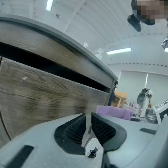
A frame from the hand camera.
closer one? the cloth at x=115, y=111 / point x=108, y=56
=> The cloth at x=115, y=111.
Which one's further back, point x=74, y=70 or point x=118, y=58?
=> Point x=118, y=58.
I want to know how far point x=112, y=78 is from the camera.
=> 0.24 meters.
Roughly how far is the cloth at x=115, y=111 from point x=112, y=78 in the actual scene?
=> 0.16 meters.
